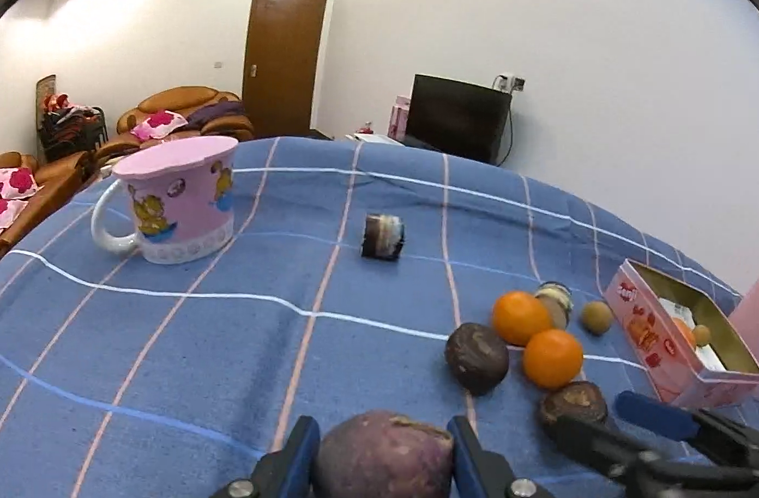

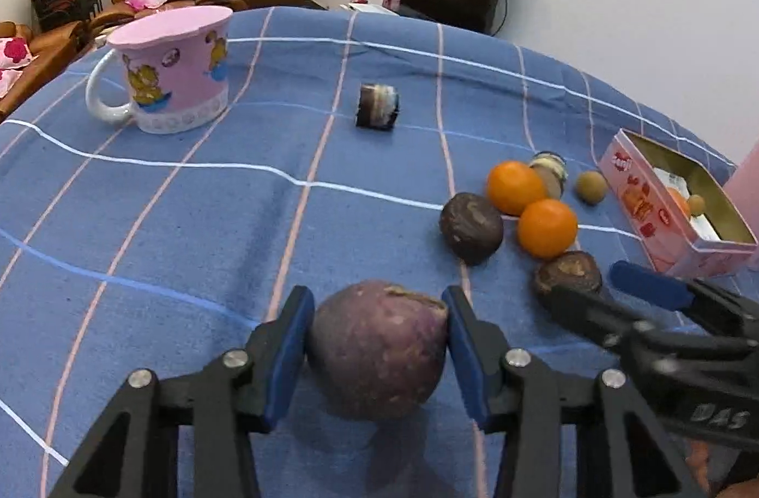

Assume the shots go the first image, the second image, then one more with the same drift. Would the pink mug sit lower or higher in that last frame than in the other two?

Higher

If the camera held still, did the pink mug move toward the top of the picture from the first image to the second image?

Yes

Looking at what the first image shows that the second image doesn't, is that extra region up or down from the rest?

Up

